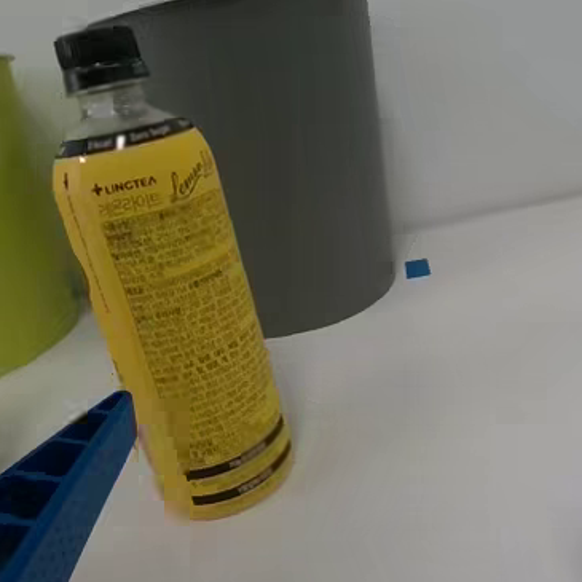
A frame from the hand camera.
How wide should I open the fingers to get around the yellow-labelled plastic bottle (meters)? Roughly is fine. 0.06 m
Find the distance between the gray bin seen at [273, 149] and the camera. Answer in meters. Roughly is fine. 0.39 m
Report the longest visible dimension of the yellow-labelled plastic bottle. Answer in meters. Roughly is fine. 0.20 m
I'd like the distance from the camera to the light green bin seen at [19, 230]. Answer in meters. Roughly is fine. 0.48 m
